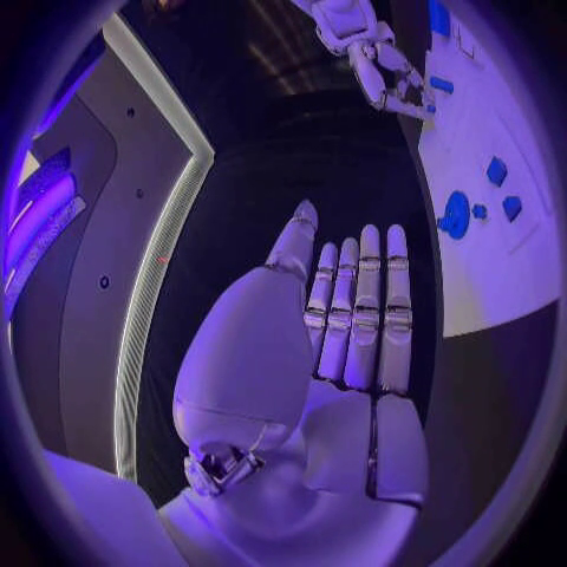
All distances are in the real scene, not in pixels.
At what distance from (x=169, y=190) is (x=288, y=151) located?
1.174m

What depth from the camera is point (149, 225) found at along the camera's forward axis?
1.106 meters

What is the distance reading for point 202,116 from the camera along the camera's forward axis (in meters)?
1.230

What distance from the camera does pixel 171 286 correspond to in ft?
3.537

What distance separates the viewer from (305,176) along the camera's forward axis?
0.883m

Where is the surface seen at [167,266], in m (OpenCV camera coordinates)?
(-1.057, -0.119, 1.202)

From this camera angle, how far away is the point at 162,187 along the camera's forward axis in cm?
115.6

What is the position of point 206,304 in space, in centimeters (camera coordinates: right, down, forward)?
(-46.5, 10.1, 87.4)

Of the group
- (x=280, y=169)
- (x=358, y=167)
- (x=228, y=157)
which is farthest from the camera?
(x=228, y=157)

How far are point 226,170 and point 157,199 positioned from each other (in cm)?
69.9

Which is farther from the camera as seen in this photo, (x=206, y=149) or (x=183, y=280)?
(x=206, y=149)

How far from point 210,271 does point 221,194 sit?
0.583 metres

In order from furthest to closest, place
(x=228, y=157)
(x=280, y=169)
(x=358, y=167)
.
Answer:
(x=228, y=157) → (x=280, y=169) → (x=358, y=167)

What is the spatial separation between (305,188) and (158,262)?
4.265 feet

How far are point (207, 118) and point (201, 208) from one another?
889mm

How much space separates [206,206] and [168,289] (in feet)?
2.135

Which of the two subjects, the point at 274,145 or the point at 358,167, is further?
the point at 274,145

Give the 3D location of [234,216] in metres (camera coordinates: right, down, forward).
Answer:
(-0.340, -0.358, 1.013)

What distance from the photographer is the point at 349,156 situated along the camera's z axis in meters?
0.804

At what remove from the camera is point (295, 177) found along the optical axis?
909 mm

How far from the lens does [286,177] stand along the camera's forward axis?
3.081 feet

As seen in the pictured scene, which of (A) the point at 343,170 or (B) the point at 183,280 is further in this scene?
(B) the point at 183,280

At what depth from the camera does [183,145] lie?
1.243m
